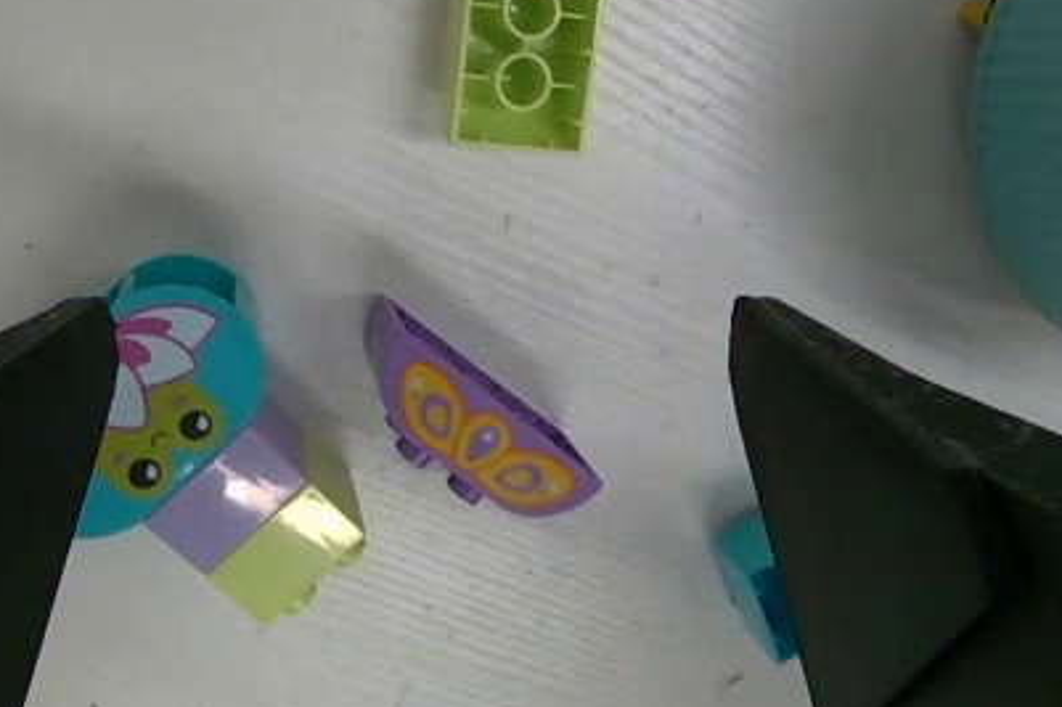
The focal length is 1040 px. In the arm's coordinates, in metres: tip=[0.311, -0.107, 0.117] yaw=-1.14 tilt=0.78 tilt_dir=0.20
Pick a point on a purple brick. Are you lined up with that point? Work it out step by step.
Purple brick: at (239, 491)
Going straight down, the gripper lands at: (335, 219)
Gap right in the picture ≈ -0.025 m
Gap up in the picture ≈ -0.055 m
Picture right, in the arm's axes = (cos(yaw), sin(yaw)) = (cos(-1.14), sin(-1.14)) = (0.418, -0.909)
Picture up, in the arm's axes = (-sin(yaw), cos(yaw)) = (0.909, 0.418)
Move = gap right · picture right + gap up · picture up = -0.025 · (0.418, -0.909) + (-0.055) · (0.909, 0.418) = (-0.060, 0.000) m
Goal = tip + move = (0.311, -0.107) + (-0.060, 0.000) = (0.251, -0.107) m
Length of the move = √((-0.060)² + 0.000²) = 0.060 m
Lined up (within 0.02 m)? 0.060 ≥ 0.02, so no
